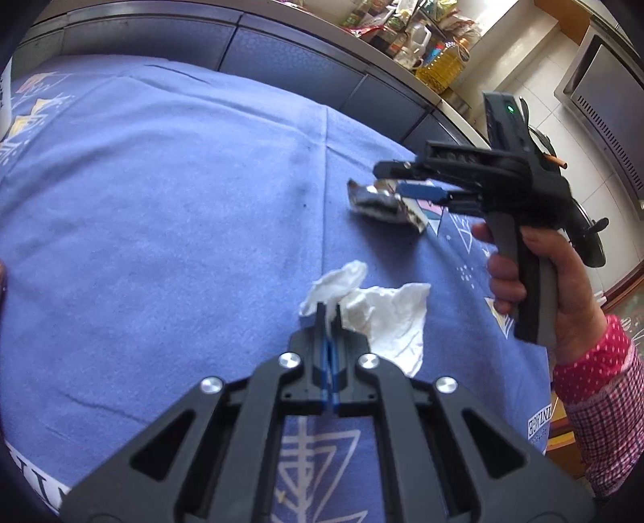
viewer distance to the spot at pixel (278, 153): 19.9 centimeters
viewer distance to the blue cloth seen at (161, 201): 12.2 centimeters
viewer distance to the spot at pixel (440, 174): 15.2 centimeters
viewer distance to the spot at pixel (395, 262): 20.5 centimeters
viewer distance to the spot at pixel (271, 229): 15.5 centimeters
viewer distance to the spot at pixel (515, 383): 22.6 centimeters
